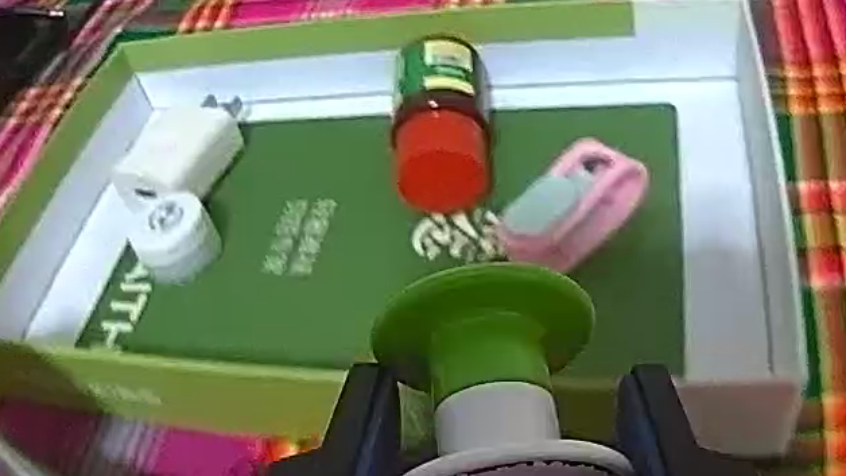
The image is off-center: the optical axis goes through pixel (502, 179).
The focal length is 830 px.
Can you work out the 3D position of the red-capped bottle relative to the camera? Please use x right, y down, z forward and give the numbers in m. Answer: [-0.017, -0.018, 0.244]
